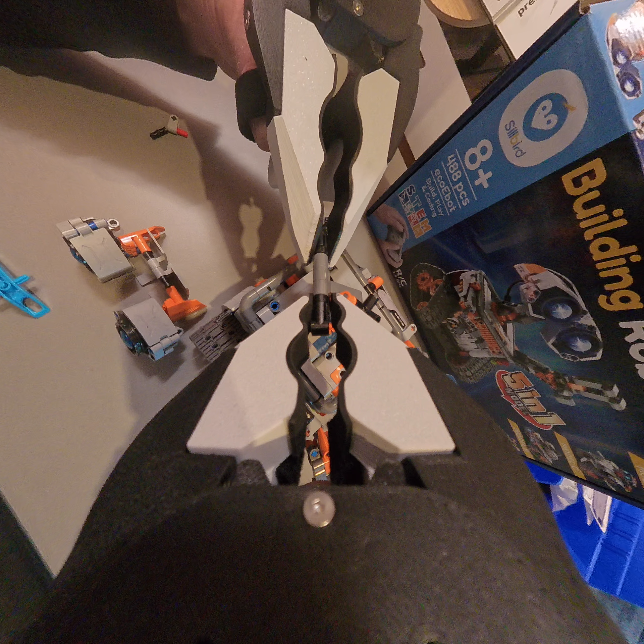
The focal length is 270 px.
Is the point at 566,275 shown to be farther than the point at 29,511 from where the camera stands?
No

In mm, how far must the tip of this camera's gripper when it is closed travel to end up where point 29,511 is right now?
280

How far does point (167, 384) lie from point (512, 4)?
0.383 m

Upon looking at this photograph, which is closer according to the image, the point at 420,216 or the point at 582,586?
the point at 582,586

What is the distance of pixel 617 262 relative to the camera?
0.510 feet

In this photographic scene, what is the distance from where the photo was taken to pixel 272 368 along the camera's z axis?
85mm

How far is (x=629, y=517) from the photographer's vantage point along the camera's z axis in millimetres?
358

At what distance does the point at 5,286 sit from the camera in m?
0.200

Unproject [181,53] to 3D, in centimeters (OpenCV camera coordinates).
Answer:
(-10.2, -19.5, 19.6)

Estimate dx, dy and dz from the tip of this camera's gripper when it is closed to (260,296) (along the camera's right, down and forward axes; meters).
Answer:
(-0.039, -0.001, 0.015)

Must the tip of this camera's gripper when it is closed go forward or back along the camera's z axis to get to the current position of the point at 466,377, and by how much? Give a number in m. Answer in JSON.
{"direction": "forward", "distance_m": 0.153}

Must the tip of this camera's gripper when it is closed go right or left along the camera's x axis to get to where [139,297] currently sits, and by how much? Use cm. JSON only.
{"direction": "left", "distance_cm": 16.6}

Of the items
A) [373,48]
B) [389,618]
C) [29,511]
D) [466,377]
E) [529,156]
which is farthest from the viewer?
[466,377]

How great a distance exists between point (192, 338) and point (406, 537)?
210mm

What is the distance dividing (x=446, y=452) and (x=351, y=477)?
113 mm

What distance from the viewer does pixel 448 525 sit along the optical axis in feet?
0.156

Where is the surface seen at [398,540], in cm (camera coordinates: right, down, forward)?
(1.3, 3.7, 4.5)

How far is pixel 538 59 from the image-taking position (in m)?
0.147

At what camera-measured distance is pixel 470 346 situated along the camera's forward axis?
281mm

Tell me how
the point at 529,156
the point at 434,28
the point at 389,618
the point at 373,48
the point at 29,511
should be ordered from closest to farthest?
the point at 389,618
the point at 373,48
the point at 529,156
the point at 29,511
the point at 434,28

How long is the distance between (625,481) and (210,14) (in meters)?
0.418

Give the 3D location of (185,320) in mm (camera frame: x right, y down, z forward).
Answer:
(-130, -1, 257)

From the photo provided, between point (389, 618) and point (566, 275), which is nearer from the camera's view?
point (389, 618)

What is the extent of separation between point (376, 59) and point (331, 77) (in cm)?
3.0

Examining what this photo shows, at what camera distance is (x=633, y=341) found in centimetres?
16.5

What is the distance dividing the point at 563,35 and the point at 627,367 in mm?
192

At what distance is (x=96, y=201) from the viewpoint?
23.9 cm
